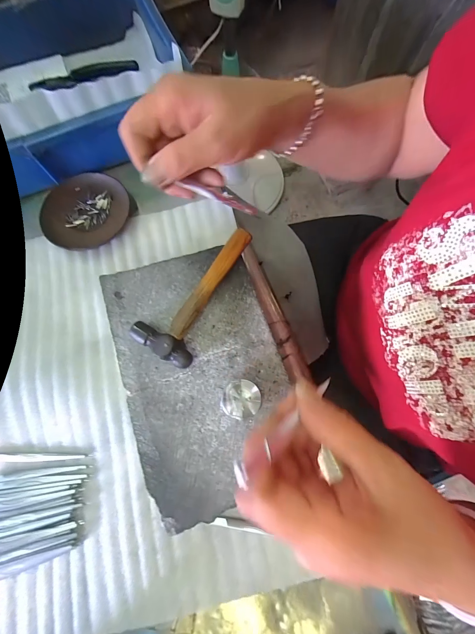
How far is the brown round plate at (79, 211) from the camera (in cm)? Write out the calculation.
Edge pixels: (39, 211), (130, 211)
True span across the line of sight ≈ 12.0 cm
Apparent span = 130 - 39 = 91 px
Focal length ≈ 270 px
Distance from the camera = focal length × true span / apparent span = 270 × 12.0 / 91 = 35.6 cm
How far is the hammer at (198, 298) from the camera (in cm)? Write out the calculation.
Edge pixels: (135, 340), (250, 236)
True span across the line of sight ≈ 15.5 cm
Apparent span = √((250 - 135)² + (340 - 236)²) = 155 px
Distance from the camera = focal length × true span / apparent span = 270 × 15.5 / 155 = 27.0 cm
